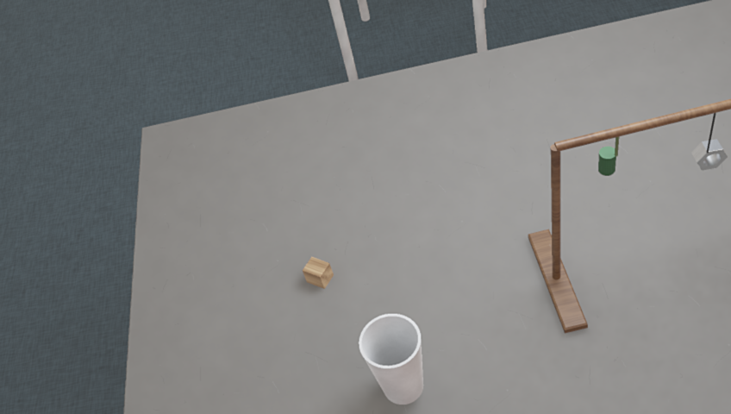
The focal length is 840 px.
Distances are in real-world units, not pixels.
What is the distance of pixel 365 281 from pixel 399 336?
0.165 metres

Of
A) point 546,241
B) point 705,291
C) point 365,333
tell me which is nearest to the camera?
point 365,333

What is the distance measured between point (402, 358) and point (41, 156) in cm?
191.2

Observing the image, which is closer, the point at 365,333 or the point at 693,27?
the point at 365,333

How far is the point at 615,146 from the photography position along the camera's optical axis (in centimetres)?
94.2

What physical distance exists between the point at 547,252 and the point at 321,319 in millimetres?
321

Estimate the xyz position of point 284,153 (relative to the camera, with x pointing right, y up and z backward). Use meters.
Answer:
(-0.132, 0.086, -1.371)

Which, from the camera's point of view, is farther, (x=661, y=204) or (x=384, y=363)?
(x=661, y=204)

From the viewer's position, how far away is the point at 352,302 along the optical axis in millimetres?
1163

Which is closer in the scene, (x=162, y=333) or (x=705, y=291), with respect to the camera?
(x=705, y=291)

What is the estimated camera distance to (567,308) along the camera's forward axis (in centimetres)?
108.4

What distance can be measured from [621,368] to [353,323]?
349 millimetres

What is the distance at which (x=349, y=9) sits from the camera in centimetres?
282.2

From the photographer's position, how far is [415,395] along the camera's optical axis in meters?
1.041

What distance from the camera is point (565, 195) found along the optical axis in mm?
1215

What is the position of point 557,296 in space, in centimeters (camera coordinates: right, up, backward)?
(25.0, -11.6, -109.8)

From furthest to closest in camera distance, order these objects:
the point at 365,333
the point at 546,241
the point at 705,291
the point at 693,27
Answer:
1. the point at 693,27
2. the point at 546,241
3. the point at 705,291
4. the point at 365,333

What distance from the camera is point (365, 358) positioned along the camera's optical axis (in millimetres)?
973

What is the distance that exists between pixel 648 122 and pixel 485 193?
35.6 cm

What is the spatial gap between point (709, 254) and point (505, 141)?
346 mm

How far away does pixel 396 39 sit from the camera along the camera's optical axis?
267.9 centimetres

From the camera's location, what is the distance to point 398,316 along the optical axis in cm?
100.1

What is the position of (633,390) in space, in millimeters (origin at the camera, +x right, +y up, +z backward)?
(321, -220, -1011)
